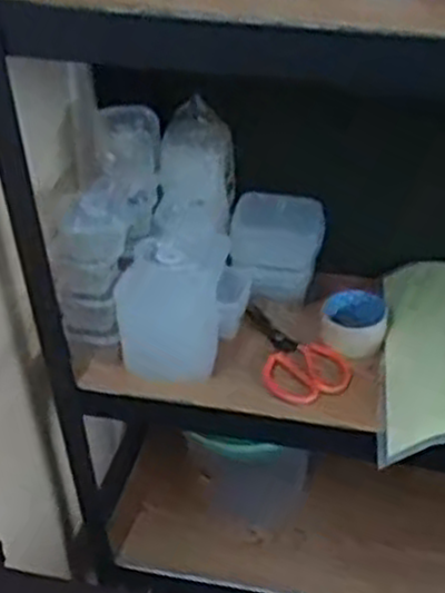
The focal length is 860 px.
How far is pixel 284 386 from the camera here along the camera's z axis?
1040 millimetres

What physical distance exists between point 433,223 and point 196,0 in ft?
1.34

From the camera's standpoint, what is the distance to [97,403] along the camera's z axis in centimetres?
106.6

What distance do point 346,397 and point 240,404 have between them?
0.412 feet

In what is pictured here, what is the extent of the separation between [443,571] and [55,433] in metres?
0.60

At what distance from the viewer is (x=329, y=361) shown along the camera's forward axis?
107.5 cm

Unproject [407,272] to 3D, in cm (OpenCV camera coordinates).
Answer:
(25.5, -3.2, 118.3)

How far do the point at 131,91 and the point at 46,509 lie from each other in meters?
0.54

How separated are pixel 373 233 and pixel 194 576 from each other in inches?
22.22

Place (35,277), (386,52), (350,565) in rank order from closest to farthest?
1. (386,52)
2. (35,277)
3. (350,565)

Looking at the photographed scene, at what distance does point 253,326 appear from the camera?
44.02 inches

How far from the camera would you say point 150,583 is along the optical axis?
126.1 cm

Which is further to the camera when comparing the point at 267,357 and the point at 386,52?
the point at 267,357

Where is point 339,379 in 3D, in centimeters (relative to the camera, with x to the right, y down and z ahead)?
(14.3, 10.2, 103.7)

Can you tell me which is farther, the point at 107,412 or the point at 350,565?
the point at 350,565

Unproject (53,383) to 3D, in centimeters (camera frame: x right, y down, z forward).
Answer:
(-20.8, 10.9, 107.7)

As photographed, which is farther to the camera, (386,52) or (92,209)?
(92,209)

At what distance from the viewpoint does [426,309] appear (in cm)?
105.5

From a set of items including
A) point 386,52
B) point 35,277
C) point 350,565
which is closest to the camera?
point 386,52

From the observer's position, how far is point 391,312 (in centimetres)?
105.9

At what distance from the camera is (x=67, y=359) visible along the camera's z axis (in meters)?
1.06

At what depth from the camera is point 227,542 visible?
1.29 m

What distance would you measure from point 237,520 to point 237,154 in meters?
0.56
